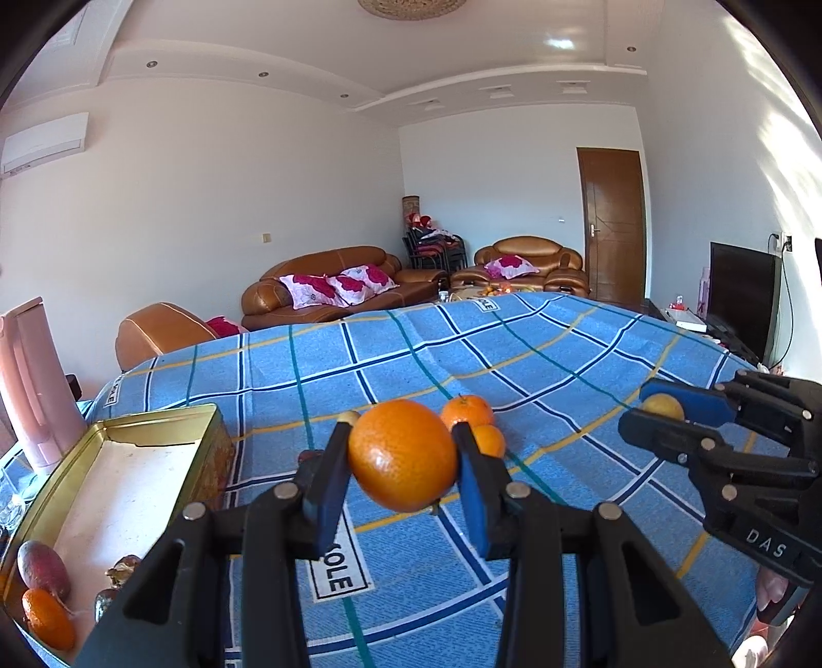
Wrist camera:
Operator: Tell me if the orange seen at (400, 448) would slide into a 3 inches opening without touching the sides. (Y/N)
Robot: Y
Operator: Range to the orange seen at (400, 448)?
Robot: ~3.7 inches
